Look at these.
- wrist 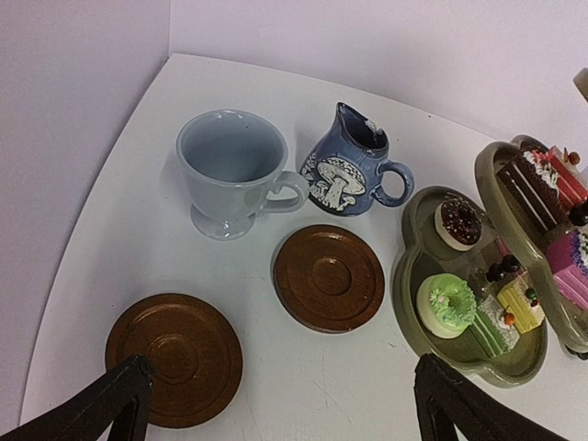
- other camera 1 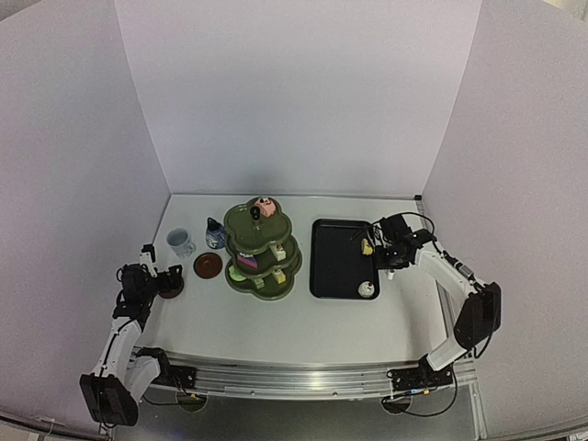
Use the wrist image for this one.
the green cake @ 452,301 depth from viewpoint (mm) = 283
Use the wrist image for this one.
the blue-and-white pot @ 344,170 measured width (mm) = 112
